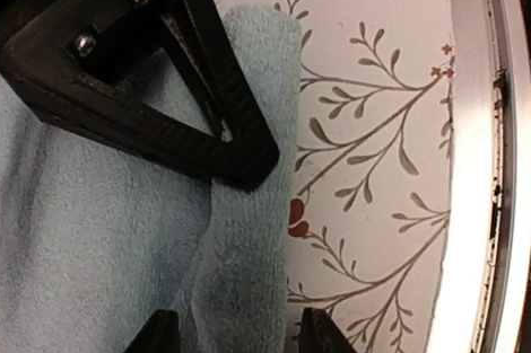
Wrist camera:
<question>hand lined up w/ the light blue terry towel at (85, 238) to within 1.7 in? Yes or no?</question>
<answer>no</answer>
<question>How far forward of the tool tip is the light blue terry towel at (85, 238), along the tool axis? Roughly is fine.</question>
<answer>5 cm</answer>
